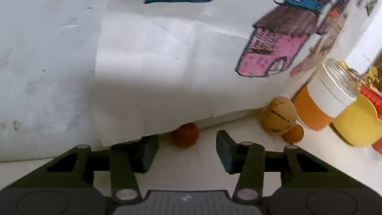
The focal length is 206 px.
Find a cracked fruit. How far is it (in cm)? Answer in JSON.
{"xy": [278, 119], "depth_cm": 23.0}
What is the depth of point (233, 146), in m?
0.11
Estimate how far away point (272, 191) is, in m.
0.18
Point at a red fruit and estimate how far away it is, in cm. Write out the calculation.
Position in the image: (185, 134)
Edges: (172, 144), (199, 128)
Size in pixels = sqrt((199 - 172)^2 + (144 - 128)^2) = 31 px
Actual size ≈ 2.7 cm
Depth = focal length * actual size / size in pixels = 206 * 2.7 / 31 = 17.9 cm
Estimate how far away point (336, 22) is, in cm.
18.2
